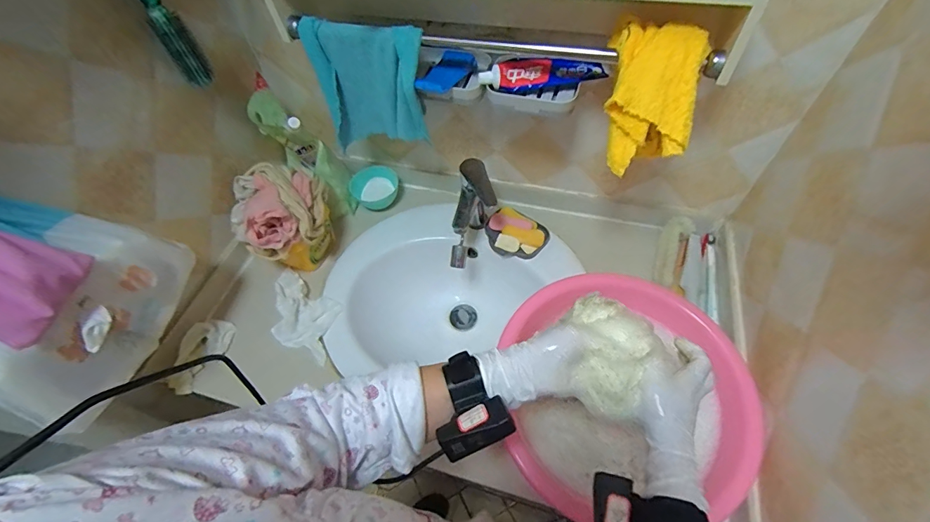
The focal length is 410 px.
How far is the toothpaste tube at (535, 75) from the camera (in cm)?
57.5
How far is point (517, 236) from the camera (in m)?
0.798
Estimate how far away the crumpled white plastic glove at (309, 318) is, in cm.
76.6
